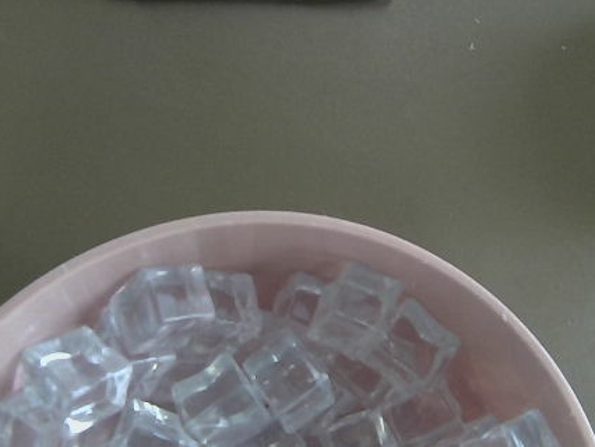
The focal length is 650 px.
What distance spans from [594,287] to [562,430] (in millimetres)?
123

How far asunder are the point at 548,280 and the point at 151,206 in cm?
18.0

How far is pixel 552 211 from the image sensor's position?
295 mm

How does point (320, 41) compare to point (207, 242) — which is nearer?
point (207, 242)

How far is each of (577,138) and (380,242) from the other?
0.547ft

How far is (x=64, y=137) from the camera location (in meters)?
0.274

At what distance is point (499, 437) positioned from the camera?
0.195 m

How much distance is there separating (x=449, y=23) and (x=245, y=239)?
17.0 centimetres

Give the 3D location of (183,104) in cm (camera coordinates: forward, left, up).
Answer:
(28.1, 4.8, 5.1)

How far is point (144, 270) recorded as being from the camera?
198 millimetres

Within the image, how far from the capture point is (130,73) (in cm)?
28.0

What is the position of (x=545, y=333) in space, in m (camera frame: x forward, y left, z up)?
(0.287, -0.113, -0.050)

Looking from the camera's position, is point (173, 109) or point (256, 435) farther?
point (173, 109)

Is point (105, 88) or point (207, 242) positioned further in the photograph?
point (105, 88)

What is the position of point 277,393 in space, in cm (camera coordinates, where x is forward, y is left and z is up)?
(21.9, 0.7, -5.8)

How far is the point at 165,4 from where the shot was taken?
0.937 ft

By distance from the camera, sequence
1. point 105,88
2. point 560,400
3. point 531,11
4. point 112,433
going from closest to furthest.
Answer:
1. point 560,400
2. point 112,433
3. point 105,88
4. point 531,11

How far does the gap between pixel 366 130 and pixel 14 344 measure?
0.169 metres

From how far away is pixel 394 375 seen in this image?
217 mm

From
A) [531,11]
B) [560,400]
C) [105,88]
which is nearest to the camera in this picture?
[560,400]

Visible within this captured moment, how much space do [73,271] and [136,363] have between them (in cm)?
4.7

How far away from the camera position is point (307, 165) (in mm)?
284

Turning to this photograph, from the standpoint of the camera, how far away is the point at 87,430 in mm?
199
